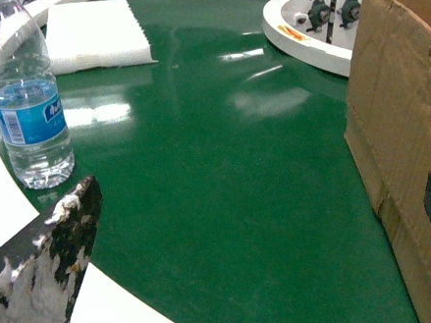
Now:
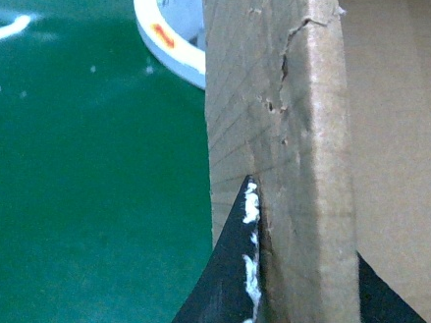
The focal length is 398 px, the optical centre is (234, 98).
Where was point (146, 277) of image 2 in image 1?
[291, 173]
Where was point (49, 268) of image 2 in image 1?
[207, 160]
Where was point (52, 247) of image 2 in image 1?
[208, 149]
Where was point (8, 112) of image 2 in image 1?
[165, 74]
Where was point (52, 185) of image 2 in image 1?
[204, 115]
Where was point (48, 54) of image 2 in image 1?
[192, 46]
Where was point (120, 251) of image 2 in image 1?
[265, 156]
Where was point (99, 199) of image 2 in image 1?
[244, 126]
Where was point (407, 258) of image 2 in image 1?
out of view
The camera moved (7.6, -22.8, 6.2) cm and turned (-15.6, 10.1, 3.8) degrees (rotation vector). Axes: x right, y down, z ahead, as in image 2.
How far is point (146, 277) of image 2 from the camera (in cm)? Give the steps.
In image 1: (291, 173)
Lens distortion: small
Without the rotation = (291, 173) rotated by (15.6, -10.1, -3.8) degrees = (221, 62)
Shift in y = 62 − 277 = -215 px
Pixels from centre = 62 − 98 = -36 px
Depth = (focal length × move down − pixels from centre × move ahead) / shift = (398 × (-22.8) − (-36) × 6.2) / (-215) = (-9074.4 − (-223.2)) / (-215) = -8851.2 / (-215) = 41.2 cm
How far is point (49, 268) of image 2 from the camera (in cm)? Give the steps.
In image 1: (207, 160)
Lens distortion: small
Without the rotation = (207, 160) rotated by (15.6, -10.1, -3.8) degrees = (136, 55)
Shift in y = 55 − 268 = -213 px
Pixels from centre = 55 − 98 = -43 px
Depth = (focal length × move down − pixels from centre × move ahead) / shift = (398 × (-22.8) − (-43) × 6.2) / (-213) = (-9074.4 − (-266.6)) / (-213) = -8807.8 / (-213) = 41.4 cm
